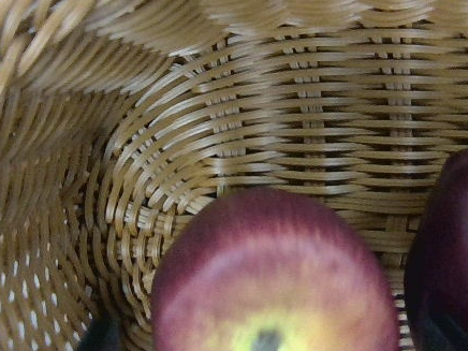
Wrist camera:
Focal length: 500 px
fingertip-to-apple at (274, 310) distance = 0.037 m
